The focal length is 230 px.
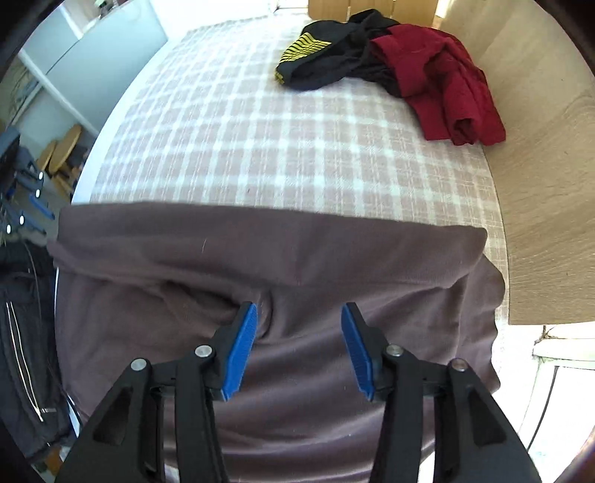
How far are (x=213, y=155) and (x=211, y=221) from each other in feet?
0.265

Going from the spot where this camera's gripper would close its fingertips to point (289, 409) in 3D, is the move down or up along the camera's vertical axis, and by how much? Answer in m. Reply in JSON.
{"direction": "down", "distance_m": 0.107}

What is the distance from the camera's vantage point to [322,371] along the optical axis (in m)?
0.171

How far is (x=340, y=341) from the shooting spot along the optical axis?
177 mm

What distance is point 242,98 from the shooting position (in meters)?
0.239

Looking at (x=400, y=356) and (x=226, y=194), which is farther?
(x=226, y=194)

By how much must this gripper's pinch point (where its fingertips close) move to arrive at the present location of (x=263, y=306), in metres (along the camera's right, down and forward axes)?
(-0.027, 0.010, 0.045)

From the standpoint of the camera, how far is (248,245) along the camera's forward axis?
18.4 cm

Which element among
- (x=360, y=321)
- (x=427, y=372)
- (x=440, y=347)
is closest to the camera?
(x=427, y=372)

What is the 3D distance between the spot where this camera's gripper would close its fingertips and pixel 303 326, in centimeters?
4.8

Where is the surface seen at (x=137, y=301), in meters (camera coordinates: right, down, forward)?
(-0.160, 0.055, 0.185)

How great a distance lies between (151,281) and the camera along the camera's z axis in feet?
0.605

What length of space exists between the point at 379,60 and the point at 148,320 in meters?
0.416

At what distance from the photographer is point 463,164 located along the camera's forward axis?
211 millimetres

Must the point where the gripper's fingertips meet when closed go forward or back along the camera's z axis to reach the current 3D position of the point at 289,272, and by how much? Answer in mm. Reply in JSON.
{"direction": "forward", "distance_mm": 53}

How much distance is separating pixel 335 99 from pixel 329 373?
292 mm

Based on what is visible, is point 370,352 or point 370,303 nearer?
point 370,352

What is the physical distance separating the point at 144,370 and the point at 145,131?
31.2 cm

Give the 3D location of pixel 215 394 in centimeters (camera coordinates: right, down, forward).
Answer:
(-2.8, 5.1, 6.4)

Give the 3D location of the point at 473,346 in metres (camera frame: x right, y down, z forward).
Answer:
(0.186, 0.104, 0.169)

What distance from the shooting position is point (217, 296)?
0.601ft

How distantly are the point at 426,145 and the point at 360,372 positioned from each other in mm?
250

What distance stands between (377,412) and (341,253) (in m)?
0.154

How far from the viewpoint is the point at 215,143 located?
0.224 metres

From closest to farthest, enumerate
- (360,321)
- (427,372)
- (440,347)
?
1. (427,372)
2. (360,321)
3. (440,347)

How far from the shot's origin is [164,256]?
183 mm

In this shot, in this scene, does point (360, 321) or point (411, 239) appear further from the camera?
point (411, 239)
